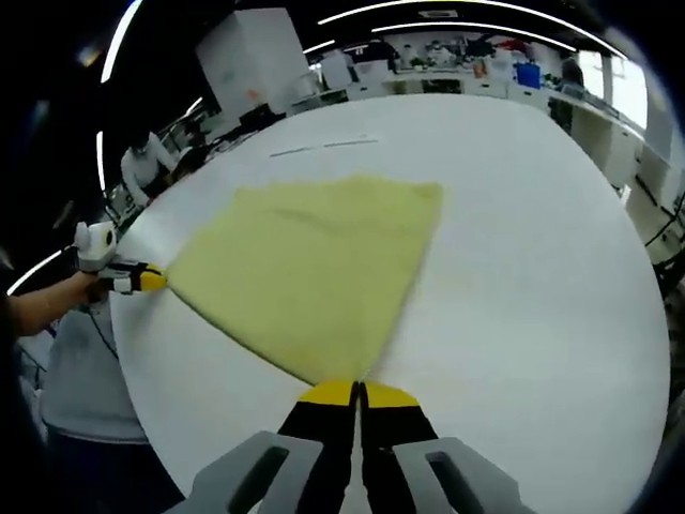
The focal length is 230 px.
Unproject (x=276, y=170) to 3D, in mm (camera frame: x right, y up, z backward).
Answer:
(-156, 212, -404)

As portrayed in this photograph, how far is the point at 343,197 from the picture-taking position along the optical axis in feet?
0.86

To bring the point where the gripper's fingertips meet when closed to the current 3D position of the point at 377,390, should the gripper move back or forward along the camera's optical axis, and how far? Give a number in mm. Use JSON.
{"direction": "back", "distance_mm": 28}

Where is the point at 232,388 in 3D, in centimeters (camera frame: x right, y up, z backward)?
(-9.6, -8.9, -14.6)

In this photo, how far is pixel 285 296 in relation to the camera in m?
0.19

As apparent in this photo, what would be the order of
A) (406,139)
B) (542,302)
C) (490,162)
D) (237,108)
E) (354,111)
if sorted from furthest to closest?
1. (237,108)
2. (354,111)
3. (406,139)
4. (490,162)
5. (542,302)

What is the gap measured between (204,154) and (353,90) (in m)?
1.71

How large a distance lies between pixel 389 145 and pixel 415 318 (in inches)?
12.67

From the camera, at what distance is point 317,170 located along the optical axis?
0.34 metres

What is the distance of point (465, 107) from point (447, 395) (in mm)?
702

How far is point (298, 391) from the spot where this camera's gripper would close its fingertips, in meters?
0.05

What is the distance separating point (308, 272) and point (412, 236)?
3.79 inches

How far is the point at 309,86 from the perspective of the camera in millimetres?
1864

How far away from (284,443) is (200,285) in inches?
9.79

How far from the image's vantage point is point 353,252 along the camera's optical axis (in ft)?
0.65

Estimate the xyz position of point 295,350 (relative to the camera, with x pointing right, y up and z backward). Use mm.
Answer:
(-41, -53, -151)

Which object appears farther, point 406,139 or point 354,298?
point 406,139

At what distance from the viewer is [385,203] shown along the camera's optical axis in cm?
23.2

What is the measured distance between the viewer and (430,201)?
0.22 meters

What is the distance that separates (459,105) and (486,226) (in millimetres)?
582

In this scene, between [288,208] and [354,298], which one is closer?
[354,298]

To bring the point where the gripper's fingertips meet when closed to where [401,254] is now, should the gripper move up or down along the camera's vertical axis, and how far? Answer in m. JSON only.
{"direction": "up", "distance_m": 0.073}

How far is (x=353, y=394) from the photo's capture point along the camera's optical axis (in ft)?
0.32

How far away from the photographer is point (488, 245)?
167 millimetres

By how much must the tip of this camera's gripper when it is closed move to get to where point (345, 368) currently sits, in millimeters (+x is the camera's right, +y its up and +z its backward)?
(-17, -2, -5)

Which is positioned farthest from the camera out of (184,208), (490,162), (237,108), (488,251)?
(237,108)

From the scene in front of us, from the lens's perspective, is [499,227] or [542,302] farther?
[499,227]
